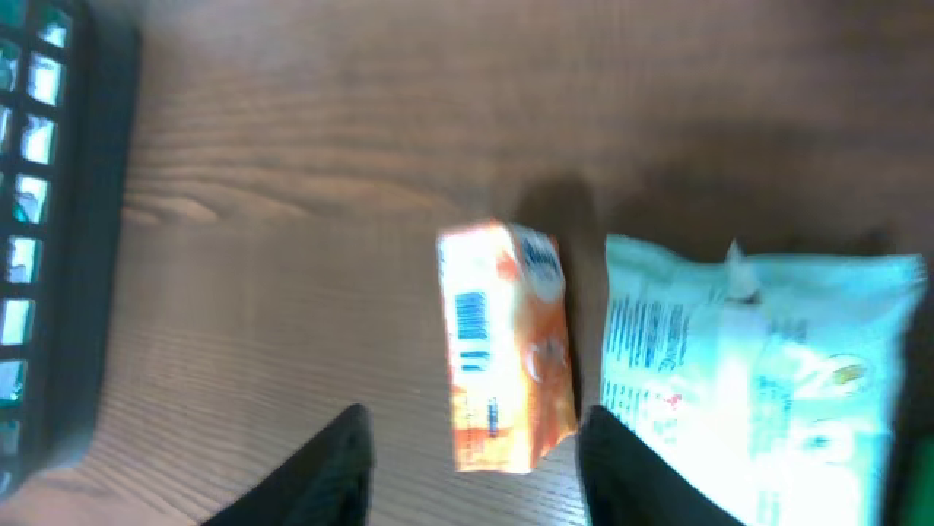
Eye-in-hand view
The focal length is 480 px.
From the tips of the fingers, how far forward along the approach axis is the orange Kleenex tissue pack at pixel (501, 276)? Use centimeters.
5.0
